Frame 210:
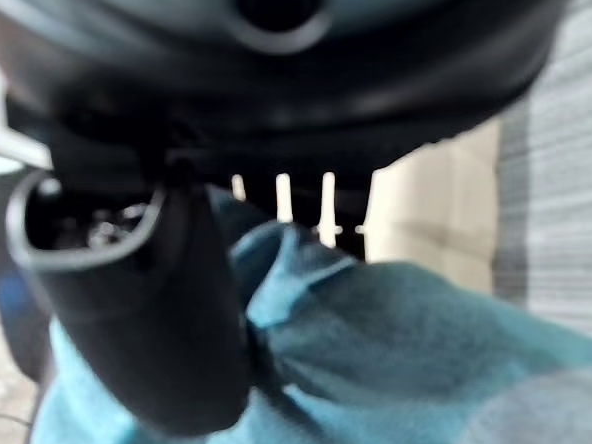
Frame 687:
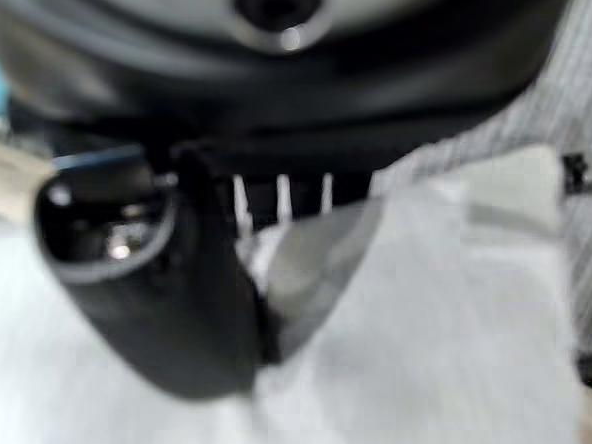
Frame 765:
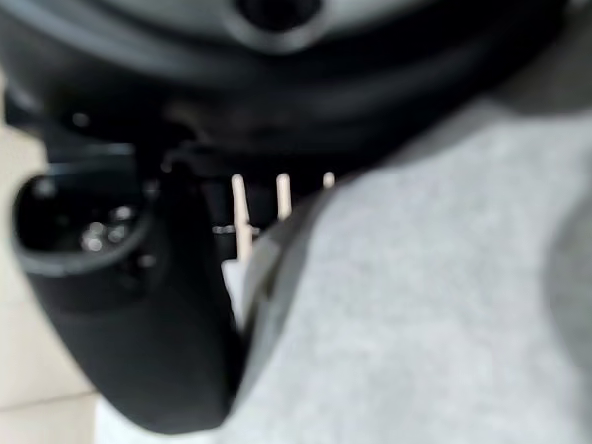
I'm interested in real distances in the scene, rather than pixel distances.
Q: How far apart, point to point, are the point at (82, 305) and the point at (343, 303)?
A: Measured point to point, the point at (82, 305) and the point at (343, 303) are 0.05 m apart.
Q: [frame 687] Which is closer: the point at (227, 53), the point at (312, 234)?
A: Between the point at (227, 53) and the point at (312, 234), the one more in the foreground is the point at (227, 53).
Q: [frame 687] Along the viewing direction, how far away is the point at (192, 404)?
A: By my estimate, the point at (192, 404) is 0.09 m from the camera.
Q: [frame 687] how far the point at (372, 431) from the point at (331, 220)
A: The vector from the point at (372, 431) to the point at (331, 220) has a length of 0.07 m.
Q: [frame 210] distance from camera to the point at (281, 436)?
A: The depth of the point at (281, 436) is 0.09 m.
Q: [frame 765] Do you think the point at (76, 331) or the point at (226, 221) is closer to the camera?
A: In the comparison between the point at (76, 331) and the point at (226, 221), the closer to the camera is the point at (76, 331).
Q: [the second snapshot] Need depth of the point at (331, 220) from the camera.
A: The photo places the point at (331, 220) at a depth of 0.11 m.
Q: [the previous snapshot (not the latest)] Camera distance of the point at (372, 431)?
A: The point at (372, 431) lies at roughly 0.08 m from the camera.
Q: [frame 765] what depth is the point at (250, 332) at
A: The point at (250, 332) has a depth from the camera of 0.09 m.
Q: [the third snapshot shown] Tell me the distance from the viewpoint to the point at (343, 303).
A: The camera sees the point at (343, 303) at a depth of 0.07 m.
